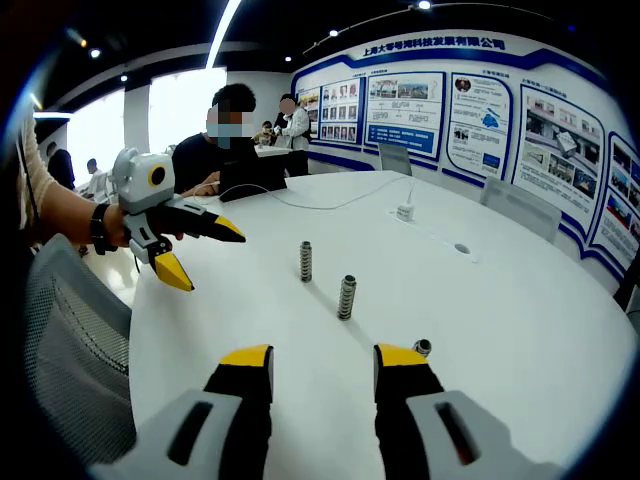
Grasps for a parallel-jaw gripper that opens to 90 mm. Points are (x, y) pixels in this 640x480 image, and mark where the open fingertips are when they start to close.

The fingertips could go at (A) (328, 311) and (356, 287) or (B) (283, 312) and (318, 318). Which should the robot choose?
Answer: A

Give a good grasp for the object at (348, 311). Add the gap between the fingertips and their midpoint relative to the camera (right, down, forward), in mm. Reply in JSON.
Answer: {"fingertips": [[330, 297], [362, 302]], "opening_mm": 36, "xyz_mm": [24, 57, 223]}

